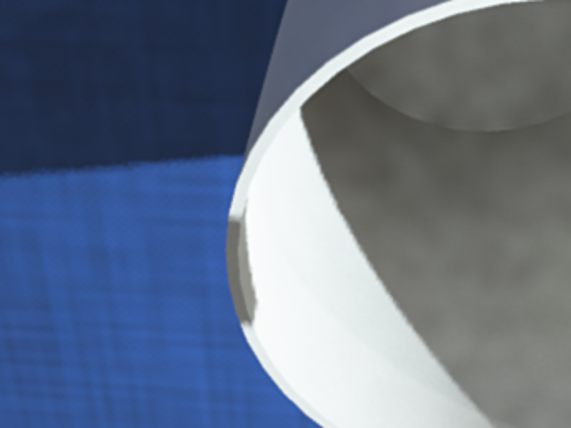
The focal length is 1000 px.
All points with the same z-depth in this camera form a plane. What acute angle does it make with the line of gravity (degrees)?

53

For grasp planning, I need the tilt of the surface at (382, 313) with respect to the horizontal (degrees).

90

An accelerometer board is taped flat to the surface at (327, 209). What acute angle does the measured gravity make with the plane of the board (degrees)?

1

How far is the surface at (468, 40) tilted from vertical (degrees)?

90

